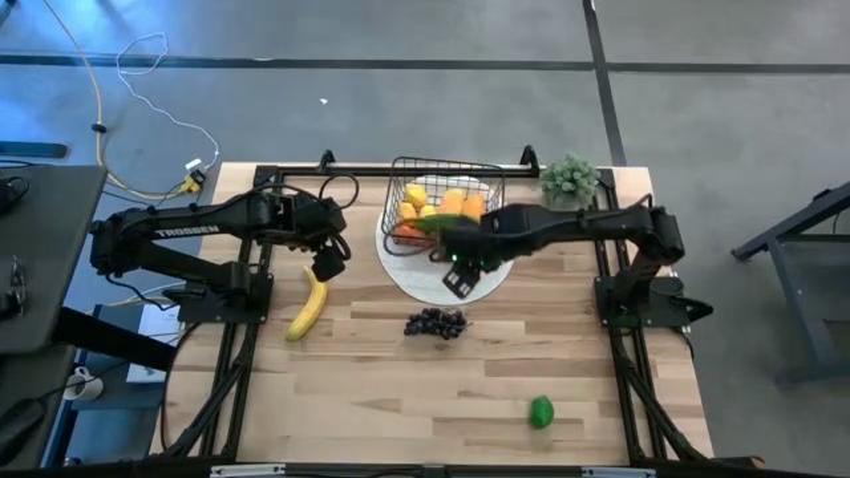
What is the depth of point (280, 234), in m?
0.706
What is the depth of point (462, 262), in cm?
82.6
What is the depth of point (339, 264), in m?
0.837
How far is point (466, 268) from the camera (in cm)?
80.9
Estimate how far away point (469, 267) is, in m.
0.800
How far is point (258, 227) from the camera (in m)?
0.687
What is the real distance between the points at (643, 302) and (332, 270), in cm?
66.0
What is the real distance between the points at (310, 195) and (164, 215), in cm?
28.0
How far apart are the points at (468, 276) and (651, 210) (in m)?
0.324
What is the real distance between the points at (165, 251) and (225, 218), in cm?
19.3
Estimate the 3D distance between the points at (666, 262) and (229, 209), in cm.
71.7
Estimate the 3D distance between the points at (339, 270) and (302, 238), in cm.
10.2
